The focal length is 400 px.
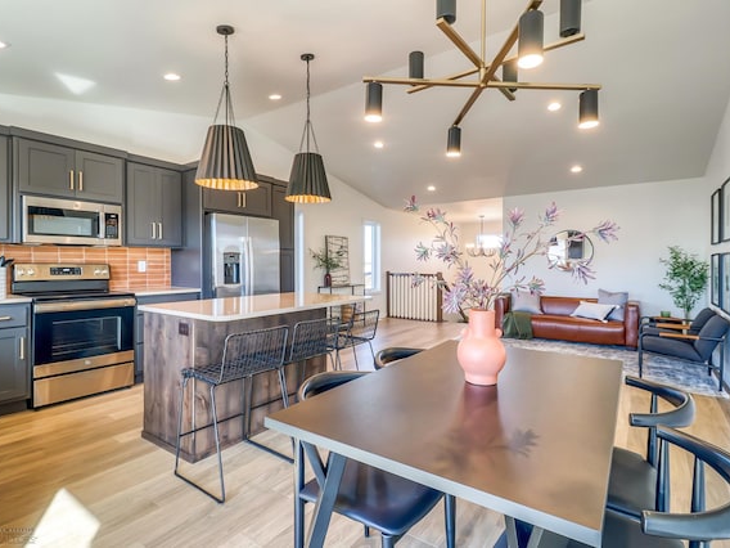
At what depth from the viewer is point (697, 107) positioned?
4230 mm

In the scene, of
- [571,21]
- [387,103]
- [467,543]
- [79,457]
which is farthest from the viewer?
[387,103]

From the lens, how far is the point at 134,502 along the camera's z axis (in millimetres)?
2114

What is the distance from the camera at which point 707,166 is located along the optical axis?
5483mm

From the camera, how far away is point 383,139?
571cm

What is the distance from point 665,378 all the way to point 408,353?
3.70 m

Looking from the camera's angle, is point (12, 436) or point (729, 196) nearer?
point (12, 436)

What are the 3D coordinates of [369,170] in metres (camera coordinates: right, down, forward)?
(0.08, -1.78, 6.84)

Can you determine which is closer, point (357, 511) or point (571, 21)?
point (357, 511)

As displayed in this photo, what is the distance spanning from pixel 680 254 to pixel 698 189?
0.98 metres

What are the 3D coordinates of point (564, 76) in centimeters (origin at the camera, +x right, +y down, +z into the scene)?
(200, -197, 395)

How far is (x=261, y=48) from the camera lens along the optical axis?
10.8ft

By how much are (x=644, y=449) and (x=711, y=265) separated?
378 cm

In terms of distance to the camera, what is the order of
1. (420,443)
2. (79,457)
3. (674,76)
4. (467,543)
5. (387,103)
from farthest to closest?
(387,103)
(674,76)
(79,457)
(467,543)
(420,443)

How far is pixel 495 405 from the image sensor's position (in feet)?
4.32

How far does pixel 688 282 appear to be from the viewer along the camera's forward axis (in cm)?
563

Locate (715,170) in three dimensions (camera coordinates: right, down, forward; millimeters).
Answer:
(4467, -1318, 4996)

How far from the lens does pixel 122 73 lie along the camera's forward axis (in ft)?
11.6

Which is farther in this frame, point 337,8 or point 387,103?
point 387,103

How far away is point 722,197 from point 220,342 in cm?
541

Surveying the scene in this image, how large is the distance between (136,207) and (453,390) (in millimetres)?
4065

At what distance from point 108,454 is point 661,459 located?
9.86ft

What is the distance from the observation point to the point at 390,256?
909cm
